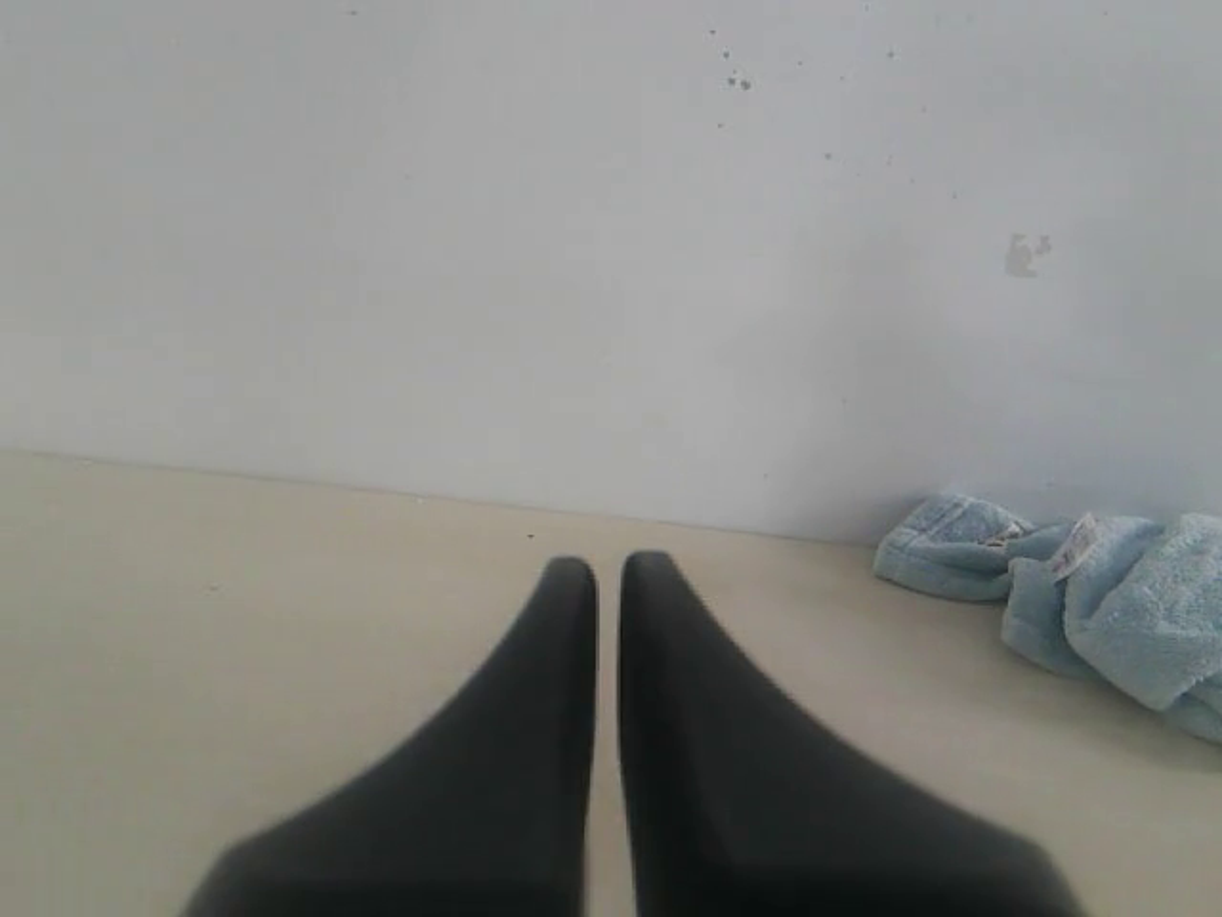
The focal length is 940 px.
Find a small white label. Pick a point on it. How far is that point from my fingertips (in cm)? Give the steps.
Where the fingertips would meet: at (620, 666), depth ~ 12.0 cm
Small white label: at (1079, 543), depth ~ 58.3 cm
Forward = object depth - fingertip depth = 58.3 - 12.0 = 46.3 cm
Right of the fingertips ~ 28.9 cm
Down from the fingertips ~ 4.6 cm
Total distance = sqrt(forward**2 + right**2 + down**2) = sqrt(46.3**2 + 28.9**2 + 4.6**2) = 54.8 cm
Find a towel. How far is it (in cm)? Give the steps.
Pixel: (1114, 597)
Edges: (1040, 666), (1107, 515)
Apparent size = sqrt((1107 - 1040)**2 + (666 - 515)**2) = 165 px
True size ~ 10.1 cm
Depth = focal length * true size / apparent size = 940 * 10.1 / 165 = 57.5 cm
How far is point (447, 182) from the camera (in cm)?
64.6
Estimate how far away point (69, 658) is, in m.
0.495
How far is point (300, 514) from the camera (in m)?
0.686
